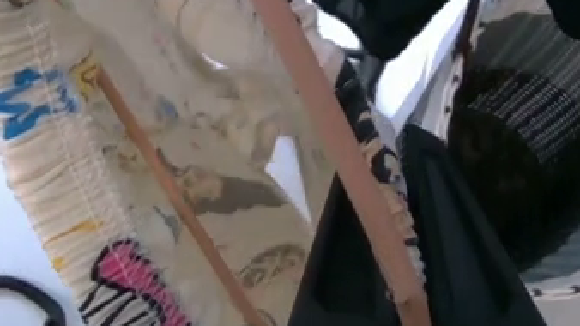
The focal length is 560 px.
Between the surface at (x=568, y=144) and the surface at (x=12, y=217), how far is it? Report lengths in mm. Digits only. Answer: 994
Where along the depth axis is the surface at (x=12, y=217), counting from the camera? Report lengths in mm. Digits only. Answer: 985
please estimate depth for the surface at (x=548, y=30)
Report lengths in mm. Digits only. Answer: 873
